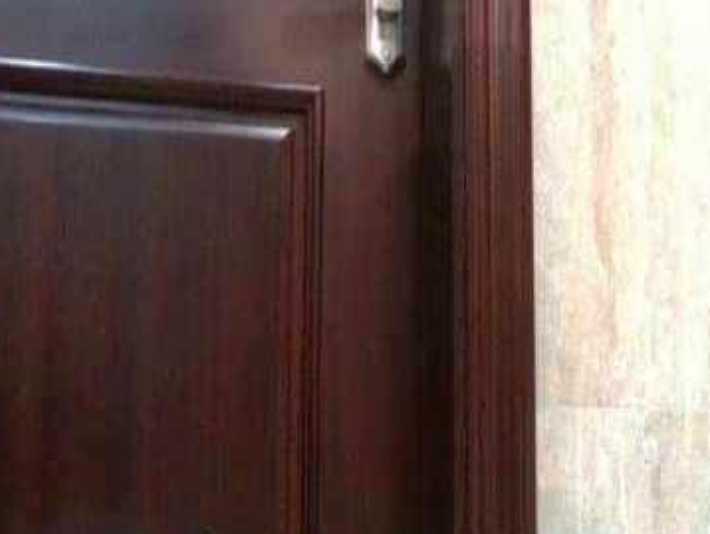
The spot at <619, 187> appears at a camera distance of 669mm.
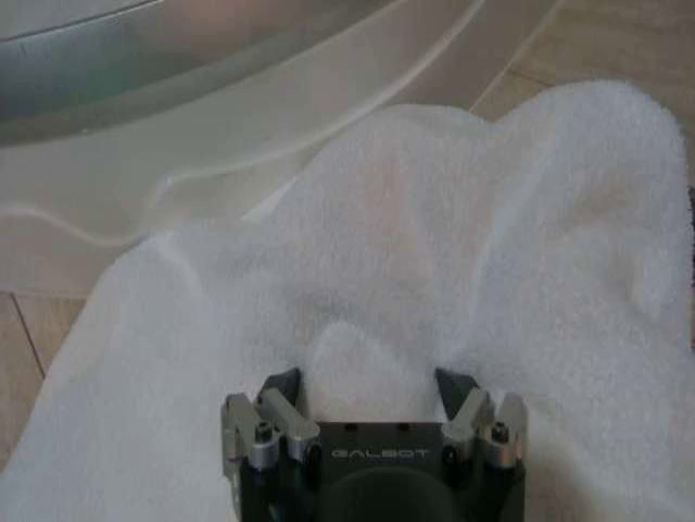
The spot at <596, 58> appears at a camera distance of 494mm.
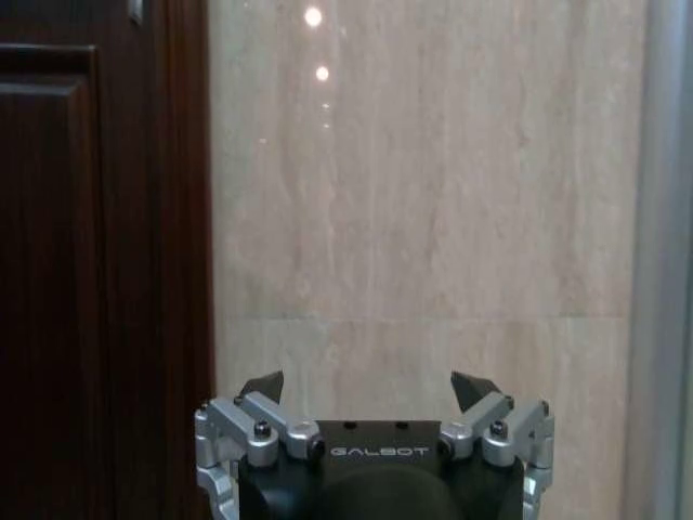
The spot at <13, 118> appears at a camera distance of 473mm.
